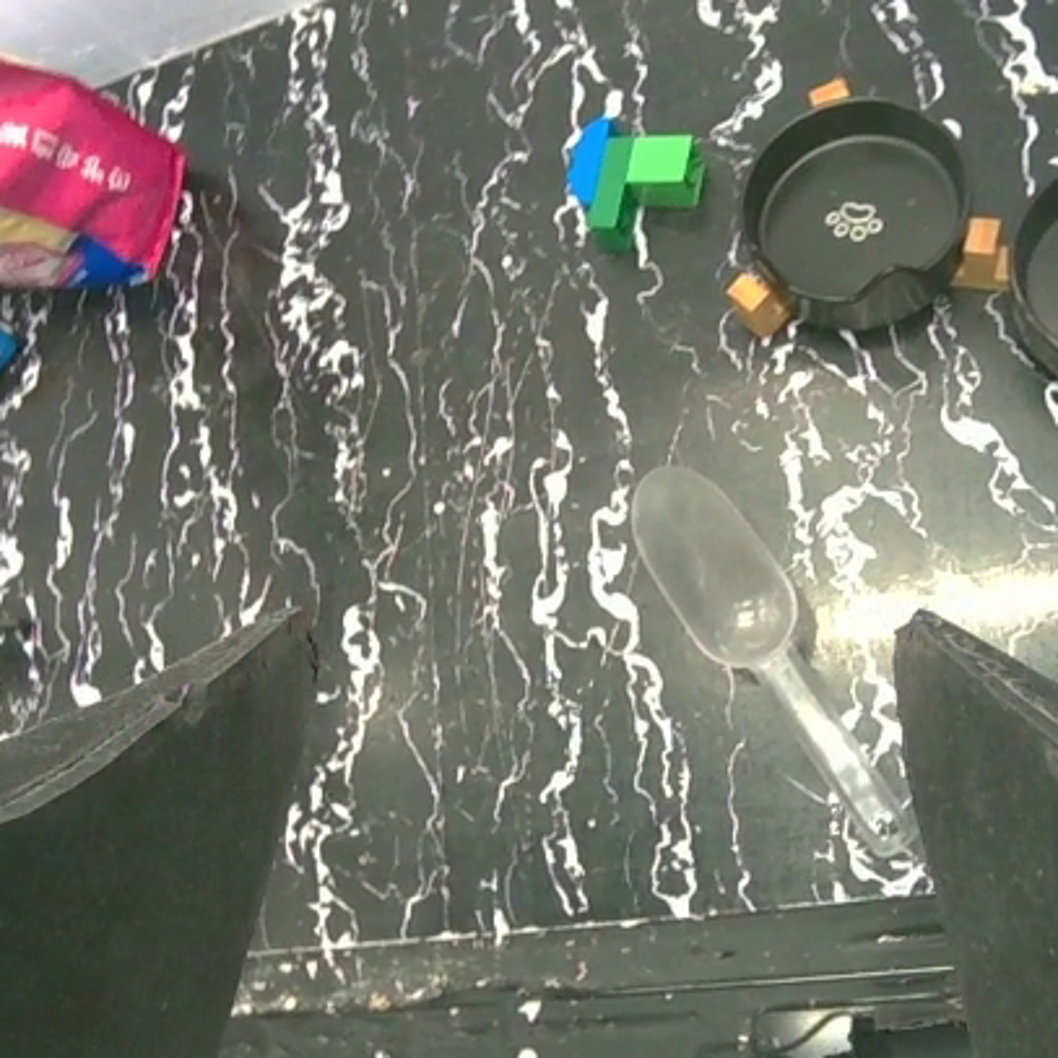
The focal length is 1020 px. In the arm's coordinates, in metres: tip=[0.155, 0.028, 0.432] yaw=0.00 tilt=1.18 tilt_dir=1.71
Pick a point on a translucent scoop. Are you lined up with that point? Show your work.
Translucent scoop: pixel (721, 580)
Spot straight below the gripper: (868, 758)
Offset right in the picture ~ -0.075 m
Offset up in the picture ~ 0.099 m
Picture right, in the arm's axes = (cos(yaw), sin(yaw)) = (cos(0.00), sin(0.00)) = (1.000, 0.000)
Picture up, in the arm's axes = (-sin(yaw), cos(yaw)) = (0.000, 1.000)
Move = offset right * picture right + offset up * picture up = -0.075 * (1.000, 0.000) + 0.099 * (0.000, 1.000) = (-0.075, 0.099) m
Goal = tip + move = (0.155, 0.028) + (-0.075, 0.099) = (0.080, 0.127) m
Length of the move = sqrt((-0.075)**2 + 0.099**2) = 0.124 m
Lined up (within 0.02 m)? 0.124 >= 0.02, so no
